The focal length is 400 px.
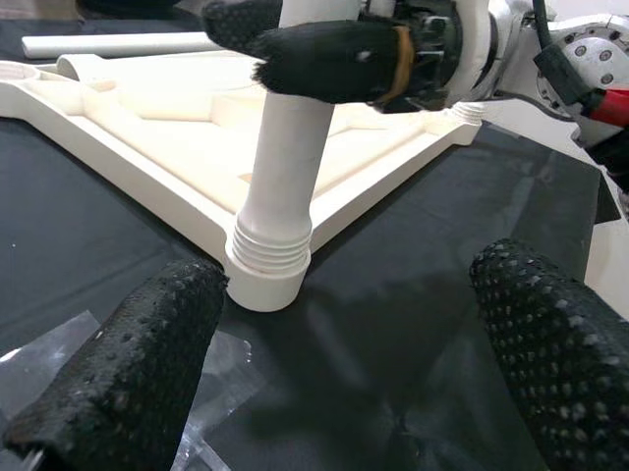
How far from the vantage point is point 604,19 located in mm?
224

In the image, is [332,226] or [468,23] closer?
[468,23]

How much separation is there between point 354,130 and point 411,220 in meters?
0.191

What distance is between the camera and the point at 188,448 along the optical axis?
0.601 feet

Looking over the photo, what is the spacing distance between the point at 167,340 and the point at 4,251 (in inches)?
9.91

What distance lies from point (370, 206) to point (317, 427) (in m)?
0.227

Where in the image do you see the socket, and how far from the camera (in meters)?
[268,275], 0.238 meters

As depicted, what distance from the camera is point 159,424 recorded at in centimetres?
6.4

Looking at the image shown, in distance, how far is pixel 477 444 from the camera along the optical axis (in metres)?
0.217

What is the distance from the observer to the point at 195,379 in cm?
7.9

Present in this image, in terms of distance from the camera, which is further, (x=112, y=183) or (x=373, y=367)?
(x=112, y=183)

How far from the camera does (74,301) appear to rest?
0.767 ft

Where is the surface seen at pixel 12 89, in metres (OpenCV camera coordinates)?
(-0.273, -0.132, 0.355)

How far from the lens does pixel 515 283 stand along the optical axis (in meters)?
0.083

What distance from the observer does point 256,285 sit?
9.51 inches

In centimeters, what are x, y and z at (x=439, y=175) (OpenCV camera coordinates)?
(15.4, -7.7, 50.0)

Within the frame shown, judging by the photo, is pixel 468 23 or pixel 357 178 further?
pixel 357 178

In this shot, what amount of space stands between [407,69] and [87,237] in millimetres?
237
